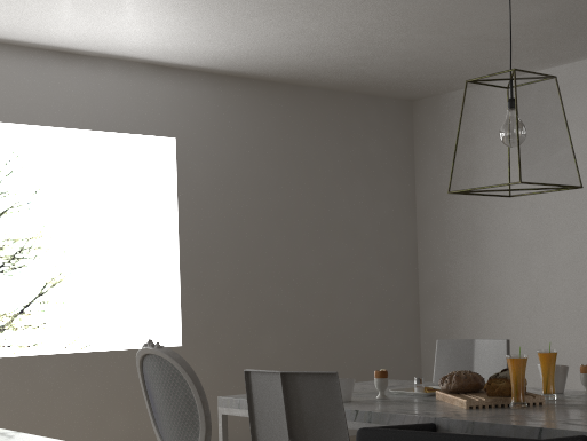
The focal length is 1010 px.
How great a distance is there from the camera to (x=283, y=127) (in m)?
6.75

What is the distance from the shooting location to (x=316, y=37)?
563 centimetres

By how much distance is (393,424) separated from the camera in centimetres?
307

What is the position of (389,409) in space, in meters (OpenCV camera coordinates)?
(0.31, 0.60, 3.19)

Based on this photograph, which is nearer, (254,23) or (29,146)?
(254,23)

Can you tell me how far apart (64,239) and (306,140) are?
1.73 m

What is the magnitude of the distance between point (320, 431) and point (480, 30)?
331 cm

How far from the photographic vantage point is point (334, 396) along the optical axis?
2.79m

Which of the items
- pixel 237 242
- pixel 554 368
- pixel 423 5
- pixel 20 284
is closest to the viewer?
pixel 554 368

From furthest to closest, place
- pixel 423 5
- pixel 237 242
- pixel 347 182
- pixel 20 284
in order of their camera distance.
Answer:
pixel 347 182, pixel 237 242, pixel 20 284, pixel 423 5

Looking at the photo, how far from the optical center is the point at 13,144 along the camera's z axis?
19.9 feet

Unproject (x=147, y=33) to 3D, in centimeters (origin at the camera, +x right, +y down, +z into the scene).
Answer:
(-77, -98, 551)

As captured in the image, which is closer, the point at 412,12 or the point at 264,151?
the point at 412,12

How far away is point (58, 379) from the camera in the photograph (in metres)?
5.66

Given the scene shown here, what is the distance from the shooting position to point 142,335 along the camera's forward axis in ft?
21.2

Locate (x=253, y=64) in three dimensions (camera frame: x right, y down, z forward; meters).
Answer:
(-0.24, -0.94, 6.25)

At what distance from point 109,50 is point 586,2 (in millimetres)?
2617

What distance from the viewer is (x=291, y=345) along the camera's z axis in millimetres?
6641

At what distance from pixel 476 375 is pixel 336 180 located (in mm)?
3754

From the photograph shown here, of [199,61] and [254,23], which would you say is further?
[199,61]

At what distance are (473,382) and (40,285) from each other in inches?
137

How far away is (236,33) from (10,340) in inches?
86.1

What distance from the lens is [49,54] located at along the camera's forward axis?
5.81 metres
